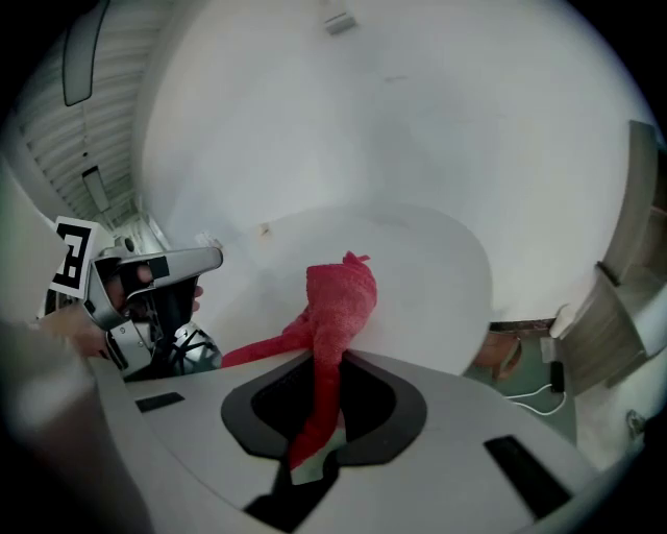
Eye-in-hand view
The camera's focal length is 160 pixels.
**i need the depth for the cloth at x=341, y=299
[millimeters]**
109 mm

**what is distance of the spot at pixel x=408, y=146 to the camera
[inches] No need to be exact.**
14 in

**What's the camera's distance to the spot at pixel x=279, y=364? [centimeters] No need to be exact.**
7 cm

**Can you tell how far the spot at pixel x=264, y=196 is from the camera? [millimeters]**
652 mm

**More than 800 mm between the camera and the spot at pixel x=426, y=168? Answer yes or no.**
No

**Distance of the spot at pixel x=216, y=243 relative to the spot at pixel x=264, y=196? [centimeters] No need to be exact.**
40 cm

